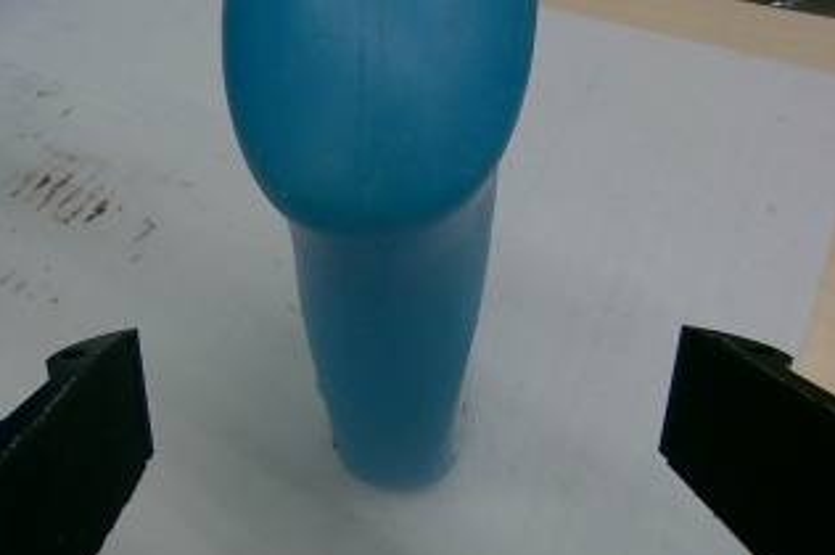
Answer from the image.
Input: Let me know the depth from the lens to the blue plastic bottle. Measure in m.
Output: 0.082 m.
